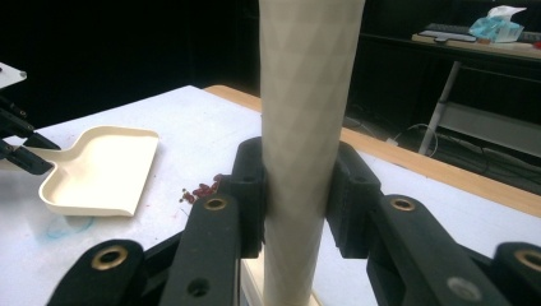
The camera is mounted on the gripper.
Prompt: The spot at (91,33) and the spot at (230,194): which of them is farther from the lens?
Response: The spot at (91,33)

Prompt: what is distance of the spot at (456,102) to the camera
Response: 144 cm

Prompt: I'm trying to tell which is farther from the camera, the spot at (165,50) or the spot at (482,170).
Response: The spot at (482,170)

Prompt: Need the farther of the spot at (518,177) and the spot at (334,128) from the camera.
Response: The spot at (518,177)

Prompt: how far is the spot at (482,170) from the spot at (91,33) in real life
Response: 205 cm

